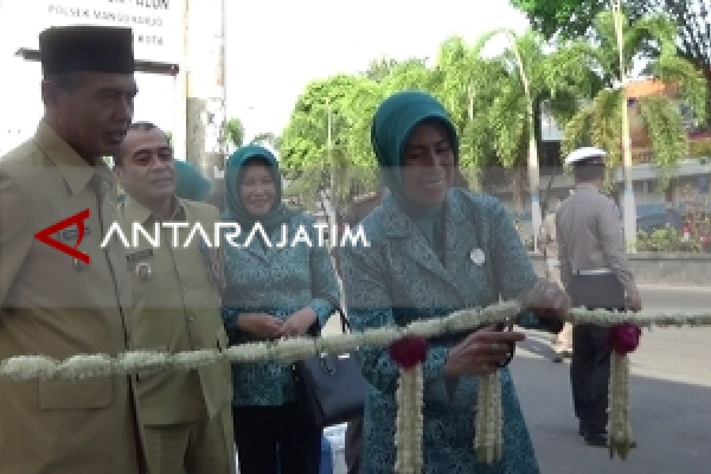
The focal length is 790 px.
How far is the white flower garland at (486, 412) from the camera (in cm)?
157.6
